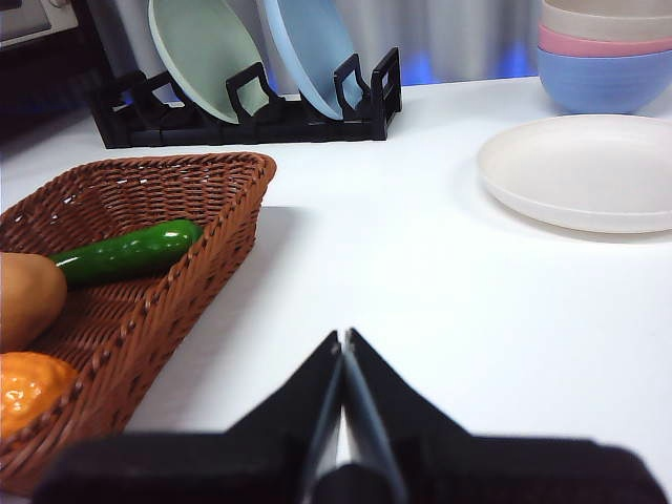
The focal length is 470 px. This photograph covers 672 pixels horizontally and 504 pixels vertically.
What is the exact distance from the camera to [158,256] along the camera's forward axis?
33.5cm

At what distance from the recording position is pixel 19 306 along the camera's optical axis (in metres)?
0.268

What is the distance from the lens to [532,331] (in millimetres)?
274

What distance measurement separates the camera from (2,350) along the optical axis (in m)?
0.267

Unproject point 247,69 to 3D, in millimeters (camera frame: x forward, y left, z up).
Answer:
(627, 128, 239)

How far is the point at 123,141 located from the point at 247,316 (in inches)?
18.09

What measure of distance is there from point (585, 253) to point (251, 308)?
0.233 m

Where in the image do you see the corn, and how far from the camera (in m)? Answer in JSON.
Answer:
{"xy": [26, 390], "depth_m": 0.211}

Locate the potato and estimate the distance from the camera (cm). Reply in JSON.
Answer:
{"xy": [26, 299], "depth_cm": 27.2}

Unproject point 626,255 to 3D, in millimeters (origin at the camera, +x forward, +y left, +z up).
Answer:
(319, -189, -3)

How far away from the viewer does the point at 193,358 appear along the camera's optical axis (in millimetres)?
291

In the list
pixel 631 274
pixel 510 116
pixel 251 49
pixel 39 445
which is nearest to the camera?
pixel 39 445

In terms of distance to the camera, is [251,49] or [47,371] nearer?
[47,371]

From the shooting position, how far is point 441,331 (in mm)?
284

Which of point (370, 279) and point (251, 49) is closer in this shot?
point (370, 279)

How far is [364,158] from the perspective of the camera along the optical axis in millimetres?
529

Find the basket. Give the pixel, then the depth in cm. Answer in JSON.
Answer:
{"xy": [180, 273], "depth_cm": 26.2}

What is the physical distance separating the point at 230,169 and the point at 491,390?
267mm

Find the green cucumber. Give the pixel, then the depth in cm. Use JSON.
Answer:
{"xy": [131, 253], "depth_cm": 33.3}

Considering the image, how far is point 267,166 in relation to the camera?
1.214ft

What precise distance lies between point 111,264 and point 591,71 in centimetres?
47.8
